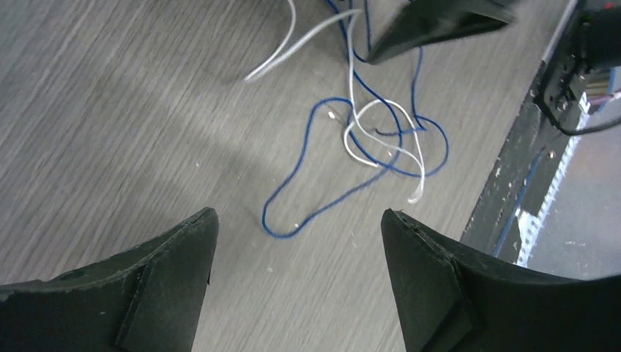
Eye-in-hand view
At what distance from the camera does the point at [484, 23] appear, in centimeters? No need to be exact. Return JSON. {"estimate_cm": 17}
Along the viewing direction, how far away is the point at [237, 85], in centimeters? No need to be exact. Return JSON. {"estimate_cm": 19}
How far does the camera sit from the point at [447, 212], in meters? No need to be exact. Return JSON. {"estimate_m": 0.30}
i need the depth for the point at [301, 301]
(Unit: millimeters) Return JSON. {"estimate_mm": 232}
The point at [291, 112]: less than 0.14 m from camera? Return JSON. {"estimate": false}
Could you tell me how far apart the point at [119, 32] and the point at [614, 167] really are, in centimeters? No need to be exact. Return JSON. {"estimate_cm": 62}
